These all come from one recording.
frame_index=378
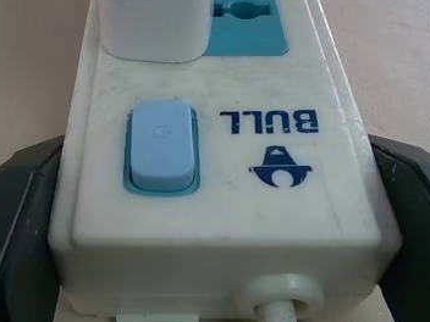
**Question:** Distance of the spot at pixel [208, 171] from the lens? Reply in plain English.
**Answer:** Approximately 85 millimetres.

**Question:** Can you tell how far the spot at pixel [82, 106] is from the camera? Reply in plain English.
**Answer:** 93 millimetres.

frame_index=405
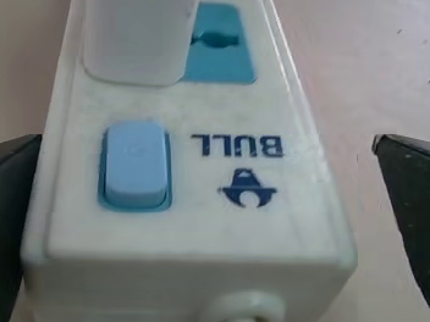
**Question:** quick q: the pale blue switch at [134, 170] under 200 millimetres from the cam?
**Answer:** Yes.

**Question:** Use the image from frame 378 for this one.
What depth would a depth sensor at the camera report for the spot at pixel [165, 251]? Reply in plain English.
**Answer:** About 78 millimetres.

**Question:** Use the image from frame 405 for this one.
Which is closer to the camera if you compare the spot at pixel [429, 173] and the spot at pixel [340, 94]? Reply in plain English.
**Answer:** The spot at pixel [429, 173].

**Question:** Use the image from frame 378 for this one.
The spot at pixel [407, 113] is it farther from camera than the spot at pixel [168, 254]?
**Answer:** Yes.

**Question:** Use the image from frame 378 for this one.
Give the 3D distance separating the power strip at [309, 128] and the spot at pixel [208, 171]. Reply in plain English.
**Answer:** About 22 millimetres apart.

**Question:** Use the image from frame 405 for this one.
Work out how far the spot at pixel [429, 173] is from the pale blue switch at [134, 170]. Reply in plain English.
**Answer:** My estimate is 52 millimetres.

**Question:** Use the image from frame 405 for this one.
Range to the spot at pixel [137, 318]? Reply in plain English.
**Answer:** I'd estimate 90 millimetres.

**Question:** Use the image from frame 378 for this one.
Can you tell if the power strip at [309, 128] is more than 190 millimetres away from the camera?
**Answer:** No.

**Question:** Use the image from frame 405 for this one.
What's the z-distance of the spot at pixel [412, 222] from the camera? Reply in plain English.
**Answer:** Roughly 97 millimetres.

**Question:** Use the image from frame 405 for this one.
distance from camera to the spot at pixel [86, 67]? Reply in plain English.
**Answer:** Roughly 100 millimetres from the viewpoint.

